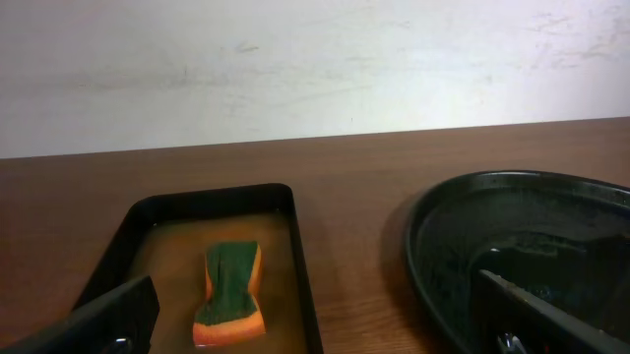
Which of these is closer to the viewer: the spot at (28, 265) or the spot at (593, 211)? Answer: spot at (28, 265)
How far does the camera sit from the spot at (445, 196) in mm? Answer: 421
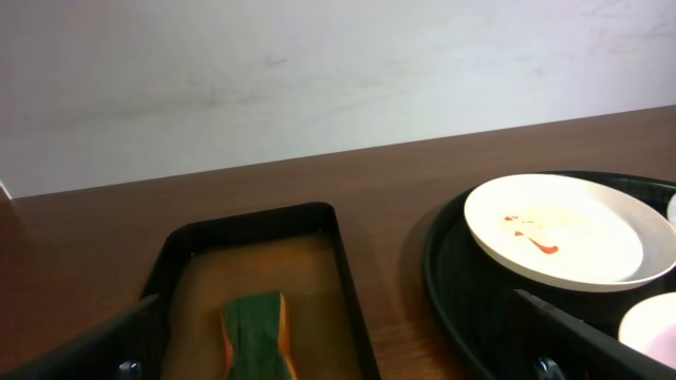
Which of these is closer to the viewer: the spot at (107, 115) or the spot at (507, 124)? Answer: spot at (107, 115)
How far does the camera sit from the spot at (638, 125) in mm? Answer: 597
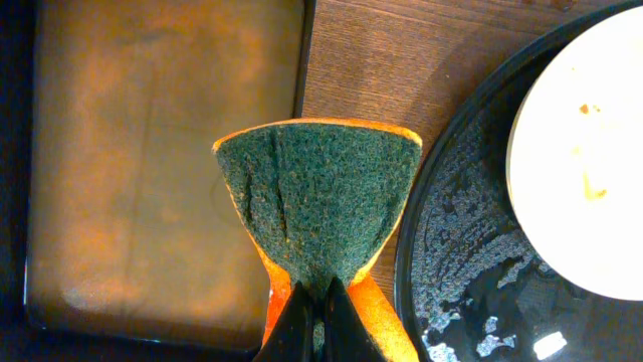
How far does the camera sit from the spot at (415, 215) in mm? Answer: 227
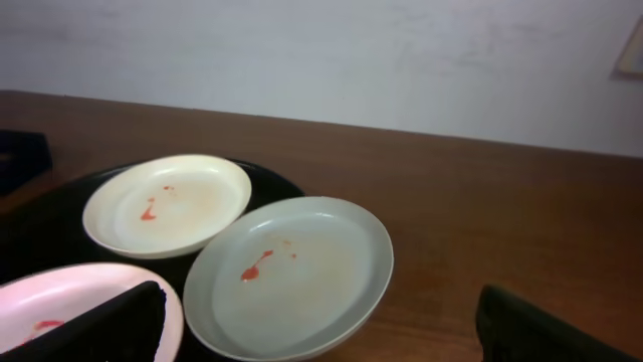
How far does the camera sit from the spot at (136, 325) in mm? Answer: 81
